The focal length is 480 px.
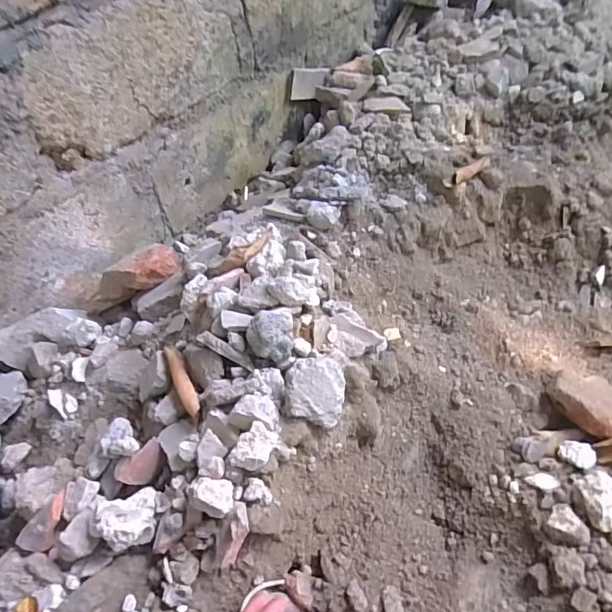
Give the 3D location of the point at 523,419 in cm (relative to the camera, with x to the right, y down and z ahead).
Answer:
(26.8, 14.0, 58.5)

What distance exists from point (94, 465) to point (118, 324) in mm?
211

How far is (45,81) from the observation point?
575mm

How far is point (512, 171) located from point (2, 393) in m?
0.805

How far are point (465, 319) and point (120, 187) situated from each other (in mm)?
539

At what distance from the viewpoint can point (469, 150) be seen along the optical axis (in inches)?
30.91

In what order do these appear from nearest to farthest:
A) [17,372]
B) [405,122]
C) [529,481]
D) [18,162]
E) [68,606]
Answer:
[68,606] < [529,481] < [18,162] < [17,372] < [405,122]

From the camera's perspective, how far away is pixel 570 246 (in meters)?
0.711

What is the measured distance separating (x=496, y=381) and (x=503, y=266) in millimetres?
203

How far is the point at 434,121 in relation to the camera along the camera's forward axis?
2.540ft

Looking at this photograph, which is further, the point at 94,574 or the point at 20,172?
the point at 20,172

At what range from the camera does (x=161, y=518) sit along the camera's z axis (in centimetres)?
48.2

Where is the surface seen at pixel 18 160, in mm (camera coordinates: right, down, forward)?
(-355, -180, 586)

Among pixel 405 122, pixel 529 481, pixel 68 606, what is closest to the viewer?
pixel 68 606

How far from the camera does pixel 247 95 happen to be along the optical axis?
83.7 cm

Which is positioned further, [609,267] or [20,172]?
[609,267]

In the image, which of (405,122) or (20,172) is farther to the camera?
(405,122)

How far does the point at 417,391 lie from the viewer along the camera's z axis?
58.0cm

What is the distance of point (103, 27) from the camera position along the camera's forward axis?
602 millimetres

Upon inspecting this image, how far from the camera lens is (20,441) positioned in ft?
2.063

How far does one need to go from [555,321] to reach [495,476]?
0.886ft

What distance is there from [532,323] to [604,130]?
0.407 meters

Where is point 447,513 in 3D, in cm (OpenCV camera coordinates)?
(16.6, 24.3, 55.5)
